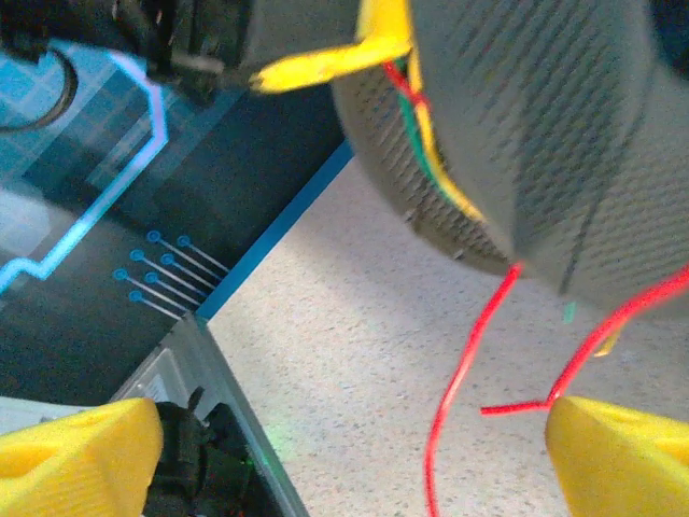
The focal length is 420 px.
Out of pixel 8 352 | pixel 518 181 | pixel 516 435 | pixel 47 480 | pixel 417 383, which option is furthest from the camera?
pixel 8 352

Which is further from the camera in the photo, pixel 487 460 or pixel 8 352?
pixel 8 352

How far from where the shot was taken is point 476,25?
95mm

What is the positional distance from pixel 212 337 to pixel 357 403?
28.8cm

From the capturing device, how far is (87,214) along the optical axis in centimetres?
55.3

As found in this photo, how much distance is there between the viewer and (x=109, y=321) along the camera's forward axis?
2.070 feet

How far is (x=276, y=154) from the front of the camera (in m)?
0.655

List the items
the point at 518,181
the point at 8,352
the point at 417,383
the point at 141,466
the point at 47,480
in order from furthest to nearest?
the point at 8,352
the point at 417,383
the point at 518,181
the point at 141,466
the point at 47,480

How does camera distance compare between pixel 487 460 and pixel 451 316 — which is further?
pixel 451 316

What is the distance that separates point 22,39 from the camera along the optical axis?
12.6 cm

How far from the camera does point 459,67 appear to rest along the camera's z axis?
97mm

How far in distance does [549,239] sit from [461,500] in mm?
288

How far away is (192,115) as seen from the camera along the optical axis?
0.567 meters

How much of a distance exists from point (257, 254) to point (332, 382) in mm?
290

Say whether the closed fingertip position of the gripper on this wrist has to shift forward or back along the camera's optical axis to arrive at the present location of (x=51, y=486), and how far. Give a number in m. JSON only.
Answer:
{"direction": "back", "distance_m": 0.031}

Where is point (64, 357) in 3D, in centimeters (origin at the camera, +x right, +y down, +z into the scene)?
(-41.8, 14.0, 61.9)

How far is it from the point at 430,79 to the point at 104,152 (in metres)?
0.552

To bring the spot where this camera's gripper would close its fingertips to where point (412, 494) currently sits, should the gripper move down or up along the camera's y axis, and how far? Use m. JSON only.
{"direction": "down", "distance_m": 0.159}

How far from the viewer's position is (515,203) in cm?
11.0

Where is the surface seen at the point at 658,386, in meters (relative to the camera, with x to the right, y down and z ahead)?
(0.221, 0.087, 0.296)

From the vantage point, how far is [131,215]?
1.912 feet

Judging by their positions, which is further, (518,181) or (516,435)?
(516,435)

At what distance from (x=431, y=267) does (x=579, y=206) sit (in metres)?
0.348

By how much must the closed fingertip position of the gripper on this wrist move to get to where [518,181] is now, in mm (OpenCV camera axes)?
(43, -56, 16)

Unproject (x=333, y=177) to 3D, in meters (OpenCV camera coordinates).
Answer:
(-0.020, -0.135, 0.665)

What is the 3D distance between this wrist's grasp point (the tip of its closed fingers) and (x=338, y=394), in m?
0.364

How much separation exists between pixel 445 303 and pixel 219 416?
0.306m
